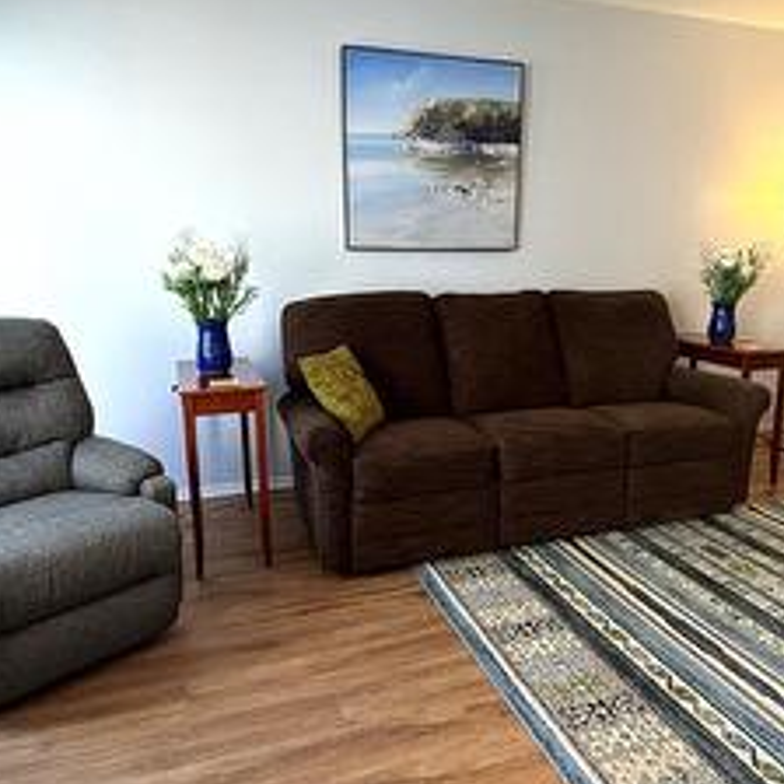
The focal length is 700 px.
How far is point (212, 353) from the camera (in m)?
2.795
